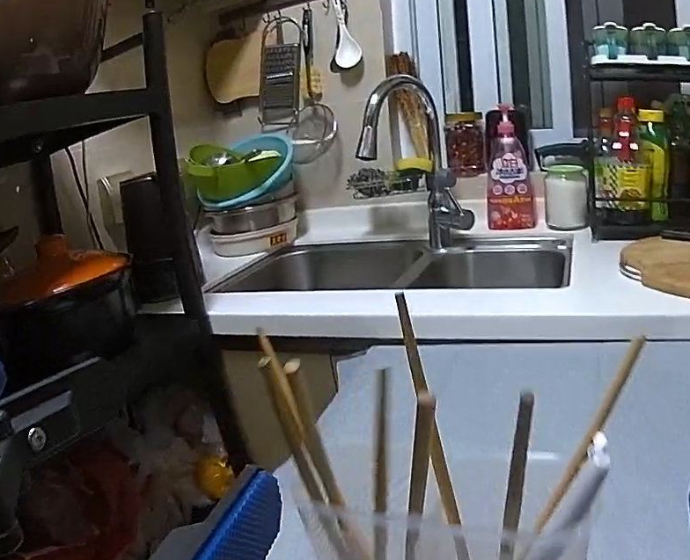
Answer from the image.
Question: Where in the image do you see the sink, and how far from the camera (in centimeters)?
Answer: (414, 265), 108 centimeters

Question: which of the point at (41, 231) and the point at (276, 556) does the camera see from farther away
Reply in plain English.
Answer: The more distant is the point at (41, 231).

